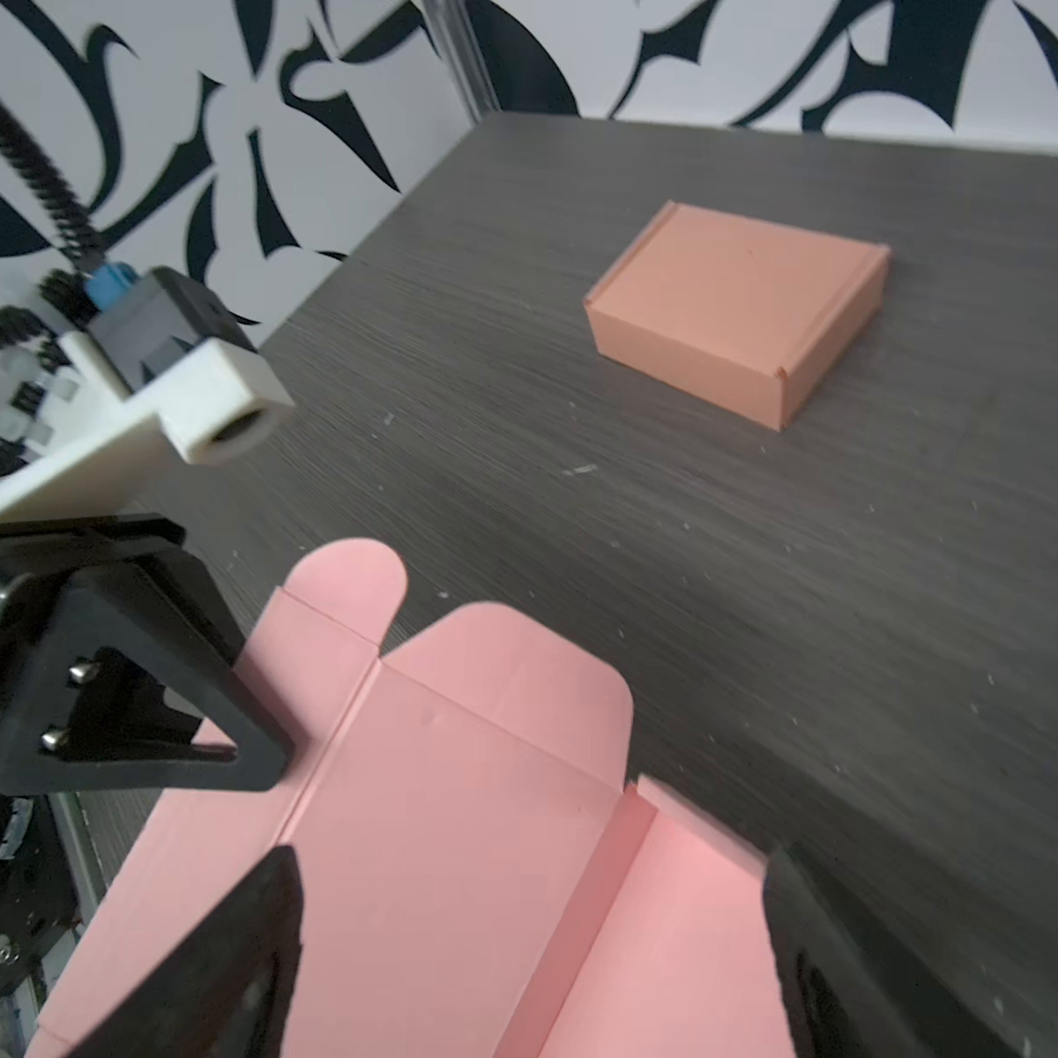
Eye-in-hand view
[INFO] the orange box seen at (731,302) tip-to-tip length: 159 millimeters.
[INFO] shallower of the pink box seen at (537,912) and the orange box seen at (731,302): The pink box.
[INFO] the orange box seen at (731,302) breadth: 112 millimeters.
